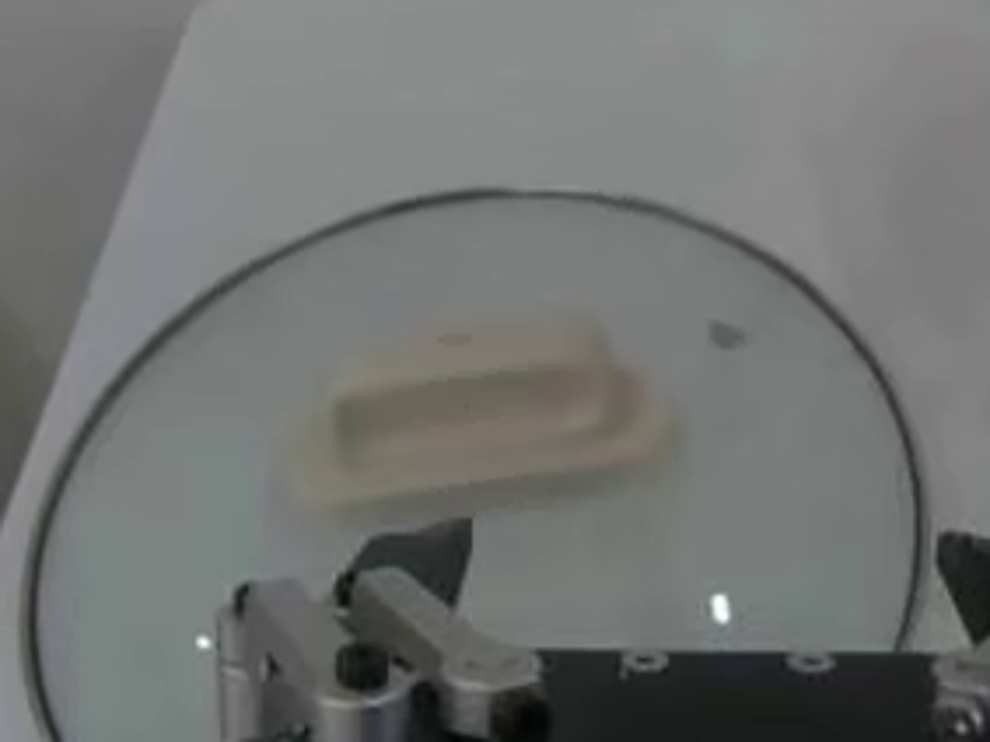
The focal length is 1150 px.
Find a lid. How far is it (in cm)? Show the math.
Pixel: (463, 446)
Edges: (30, 672), (853, 338)
Apparent size = √((853 − 30)² + (672 − 338)²) = 888 px
Real size ≈ 27.7 cm
Distance from the camera = focal length × real size / apparent size = 1150 × 27.7 / 888 = 35.9 cm
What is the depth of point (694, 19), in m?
0.570
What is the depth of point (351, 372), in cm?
32.9
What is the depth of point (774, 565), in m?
0.345
